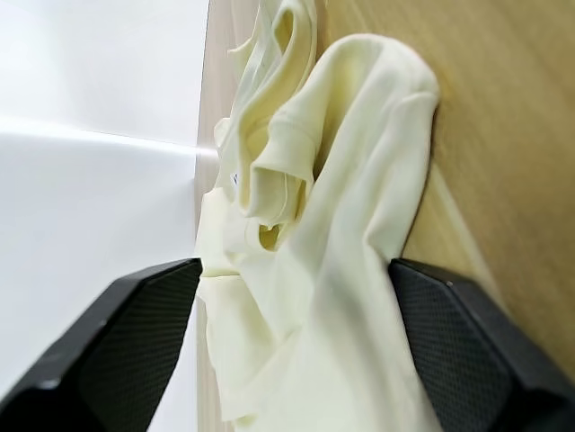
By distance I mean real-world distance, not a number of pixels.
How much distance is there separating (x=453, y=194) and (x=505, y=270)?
0.026 m

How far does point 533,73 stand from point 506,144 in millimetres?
18

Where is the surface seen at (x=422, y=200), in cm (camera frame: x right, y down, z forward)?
(4.1, -1.0, 8.5)

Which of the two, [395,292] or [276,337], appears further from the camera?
[276,337]

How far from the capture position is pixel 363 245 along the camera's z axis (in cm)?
8.9

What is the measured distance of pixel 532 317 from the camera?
6.8 cm

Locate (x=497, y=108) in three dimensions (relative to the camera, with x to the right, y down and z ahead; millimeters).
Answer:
(57, -34, 75)

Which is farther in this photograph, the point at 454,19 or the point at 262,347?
the point at 262,347

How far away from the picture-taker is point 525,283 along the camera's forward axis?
6.9 centimetres

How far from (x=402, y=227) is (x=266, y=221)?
63mm

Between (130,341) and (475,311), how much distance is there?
0.077 metres

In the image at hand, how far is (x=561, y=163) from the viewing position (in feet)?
0.205

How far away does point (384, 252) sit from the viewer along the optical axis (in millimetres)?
88

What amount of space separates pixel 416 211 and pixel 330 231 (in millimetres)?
29

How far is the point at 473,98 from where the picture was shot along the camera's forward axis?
0.264ft

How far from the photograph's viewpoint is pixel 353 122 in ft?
0.296

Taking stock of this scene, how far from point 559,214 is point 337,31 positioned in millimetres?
127

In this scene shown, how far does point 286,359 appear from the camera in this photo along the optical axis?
12.5 cm

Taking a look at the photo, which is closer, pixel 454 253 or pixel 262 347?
pixel 454 253

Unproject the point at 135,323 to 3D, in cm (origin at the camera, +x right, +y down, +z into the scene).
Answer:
(-3.7, 2.1, 6.4)

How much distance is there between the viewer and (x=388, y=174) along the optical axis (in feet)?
0.278
